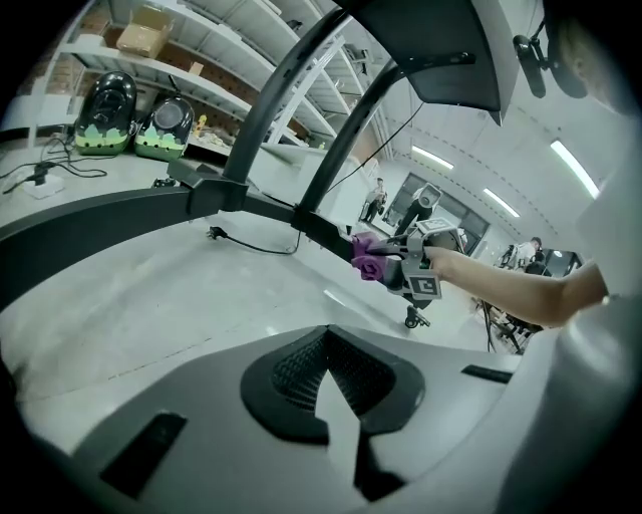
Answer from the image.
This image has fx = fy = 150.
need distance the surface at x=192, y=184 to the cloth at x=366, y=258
0.338 metres
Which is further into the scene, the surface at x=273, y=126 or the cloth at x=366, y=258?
The surface at x=273, y=126
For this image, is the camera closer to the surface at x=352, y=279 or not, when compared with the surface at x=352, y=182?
Yep
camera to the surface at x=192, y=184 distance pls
0.171 metres
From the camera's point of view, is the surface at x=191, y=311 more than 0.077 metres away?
Yep
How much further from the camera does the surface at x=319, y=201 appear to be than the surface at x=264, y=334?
0.201 metres
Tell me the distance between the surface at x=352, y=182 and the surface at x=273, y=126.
1.124 metres
